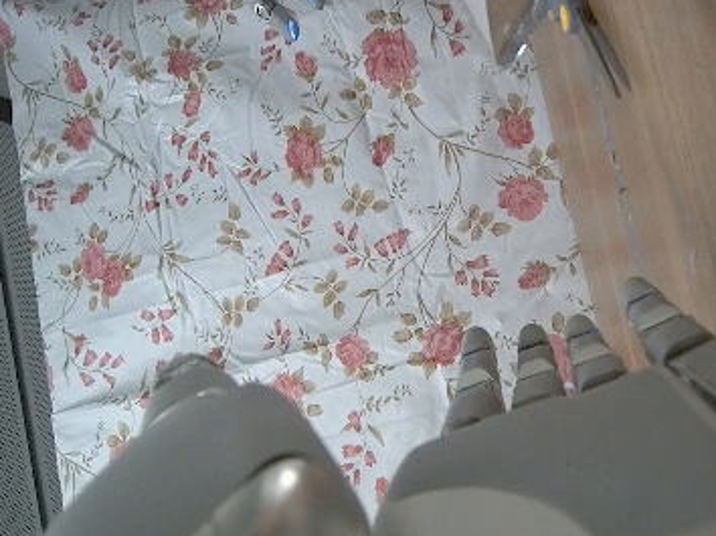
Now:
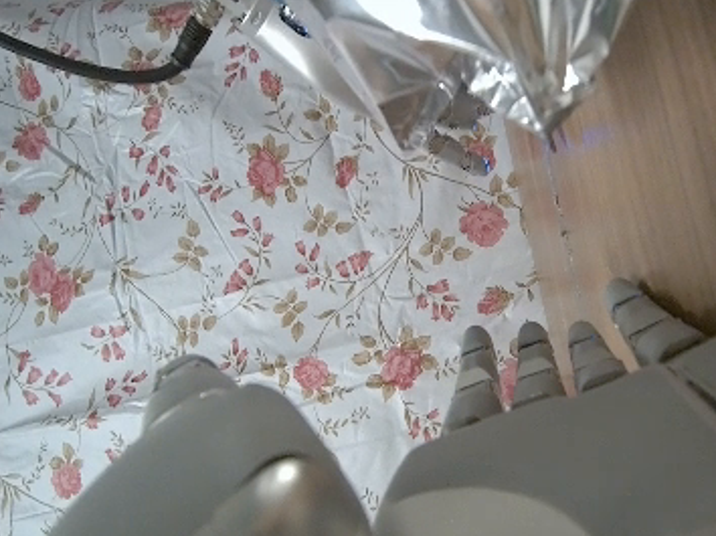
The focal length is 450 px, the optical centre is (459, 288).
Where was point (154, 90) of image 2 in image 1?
[194, 76]
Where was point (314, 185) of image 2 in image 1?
[351, 164]
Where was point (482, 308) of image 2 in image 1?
[522, 283]
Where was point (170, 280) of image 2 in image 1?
[214, 263]
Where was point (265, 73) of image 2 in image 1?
[300, 55]
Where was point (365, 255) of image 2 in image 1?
[403, 233]
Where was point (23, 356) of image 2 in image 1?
[79, 340]
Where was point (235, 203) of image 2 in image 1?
[274, 185]
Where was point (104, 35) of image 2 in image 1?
[144, 25]
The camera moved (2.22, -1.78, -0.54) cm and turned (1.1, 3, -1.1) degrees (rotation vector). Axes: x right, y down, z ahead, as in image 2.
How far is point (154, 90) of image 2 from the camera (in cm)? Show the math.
Same point in image 1: (194, 76)
Lens distortion: small, but non-square pixels can throw off triangulation
Estimated depth ≈ 69.0 cm
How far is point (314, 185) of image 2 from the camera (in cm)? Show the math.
Same point in image 1: (351, 164)
Lens distortion: small, but non-square pixels can throw off triangulation
Estimated depth ≈ 66.5 cm
